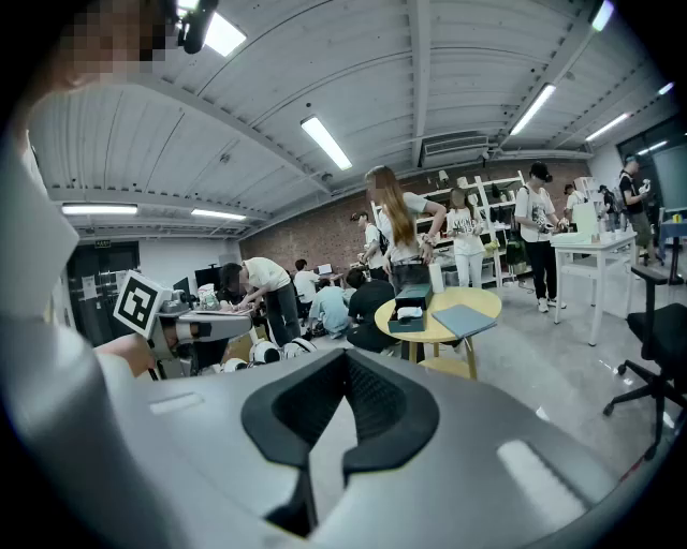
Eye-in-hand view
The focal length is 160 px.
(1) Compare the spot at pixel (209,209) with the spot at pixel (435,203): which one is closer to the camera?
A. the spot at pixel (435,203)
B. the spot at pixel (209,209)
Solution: A
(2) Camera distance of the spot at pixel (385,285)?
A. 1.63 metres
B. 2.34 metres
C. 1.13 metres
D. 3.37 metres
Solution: A
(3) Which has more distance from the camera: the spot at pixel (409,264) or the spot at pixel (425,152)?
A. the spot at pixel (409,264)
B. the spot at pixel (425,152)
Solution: B
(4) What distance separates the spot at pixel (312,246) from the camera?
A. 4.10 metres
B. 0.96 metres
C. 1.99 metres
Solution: A
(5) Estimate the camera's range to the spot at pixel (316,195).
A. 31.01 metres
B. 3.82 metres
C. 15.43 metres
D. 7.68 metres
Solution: B
